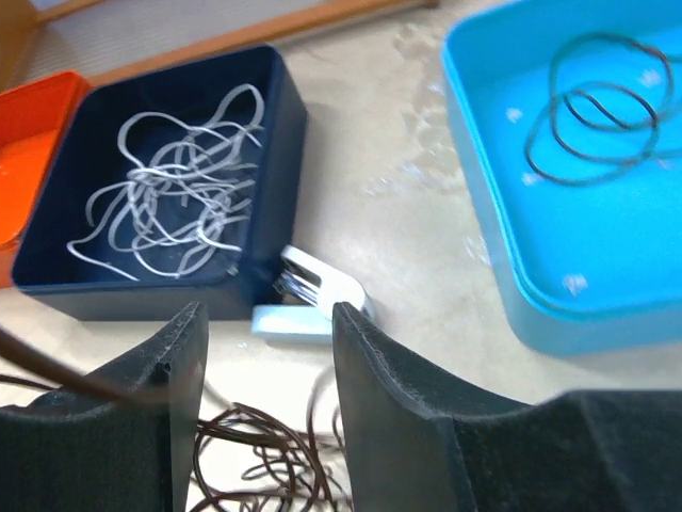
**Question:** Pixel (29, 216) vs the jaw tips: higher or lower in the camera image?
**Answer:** higher

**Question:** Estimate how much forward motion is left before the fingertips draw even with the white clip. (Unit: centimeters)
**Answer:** 8.0 centimetres

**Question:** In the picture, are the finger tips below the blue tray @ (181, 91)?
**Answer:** yes

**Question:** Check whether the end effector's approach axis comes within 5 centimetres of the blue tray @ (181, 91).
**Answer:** no

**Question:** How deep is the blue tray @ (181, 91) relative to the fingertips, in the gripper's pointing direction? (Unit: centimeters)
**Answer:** 26.4 centimetres

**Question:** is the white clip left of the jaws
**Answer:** no

